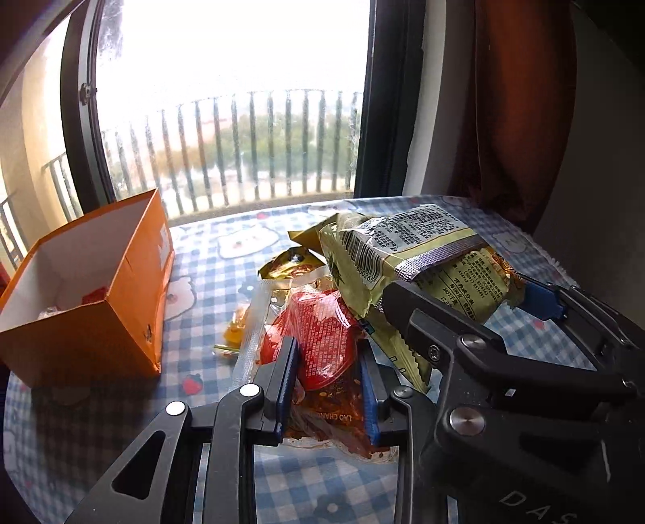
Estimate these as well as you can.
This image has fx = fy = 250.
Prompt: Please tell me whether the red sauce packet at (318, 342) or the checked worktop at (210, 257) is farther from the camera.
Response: the checked worktop

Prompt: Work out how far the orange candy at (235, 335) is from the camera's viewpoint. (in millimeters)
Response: approx. 240 millimeters

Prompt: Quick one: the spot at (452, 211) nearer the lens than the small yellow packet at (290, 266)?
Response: no

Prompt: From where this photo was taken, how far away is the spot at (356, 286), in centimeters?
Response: approx. 11.7 centimeters

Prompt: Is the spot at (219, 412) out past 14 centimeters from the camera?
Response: no

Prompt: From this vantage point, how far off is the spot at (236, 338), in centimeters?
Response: approx. 24.0 centimeters

